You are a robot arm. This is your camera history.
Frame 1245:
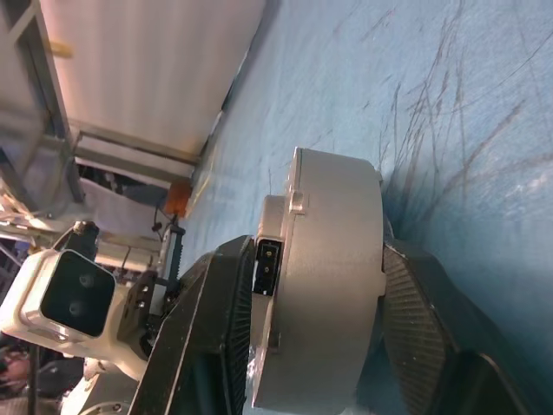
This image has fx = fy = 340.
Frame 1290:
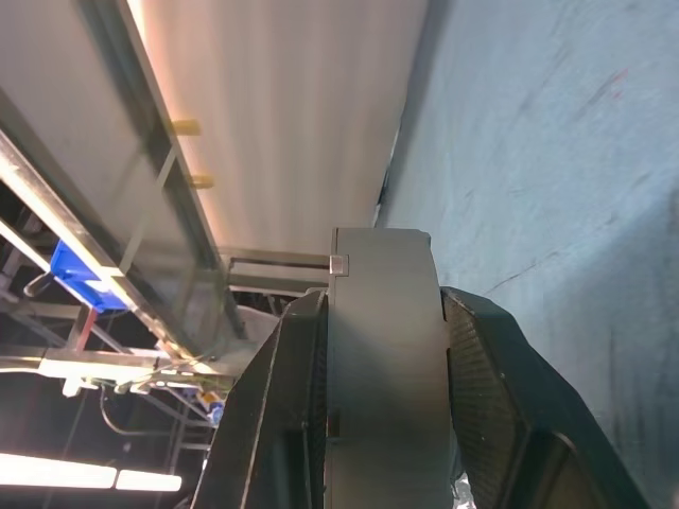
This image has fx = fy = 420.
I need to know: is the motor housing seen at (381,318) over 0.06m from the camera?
Yes
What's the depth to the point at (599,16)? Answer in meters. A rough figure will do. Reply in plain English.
0.17m or so.
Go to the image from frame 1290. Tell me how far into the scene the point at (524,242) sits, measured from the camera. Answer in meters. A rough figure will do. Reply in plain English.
Looks like 0.22m.
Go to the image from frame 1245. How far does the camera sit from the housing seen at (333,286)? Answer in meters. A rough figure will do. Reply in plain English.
About 0.09m.
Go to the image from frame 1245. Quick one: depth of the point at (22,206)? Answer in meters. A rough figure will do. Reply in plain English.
Its depth is about 0.87m.
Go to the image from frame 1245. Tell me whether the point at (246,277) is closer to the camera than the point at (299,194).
Yes
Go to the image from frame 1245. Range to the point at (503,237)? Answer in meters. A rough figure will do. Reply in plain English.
The camera is 0.09m from the point at (503,237).
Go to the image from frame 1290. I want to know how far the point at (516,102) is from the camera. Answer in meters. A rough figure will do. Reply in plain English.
Roughly 0.24m.
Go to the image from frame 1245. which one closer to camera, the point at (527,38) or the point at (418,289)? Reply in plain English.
It's the point at (418,289).
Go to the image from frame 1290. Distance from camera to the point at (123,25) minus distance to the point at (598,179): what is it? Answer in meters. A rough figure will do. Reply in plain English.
Looks like 0.39m.
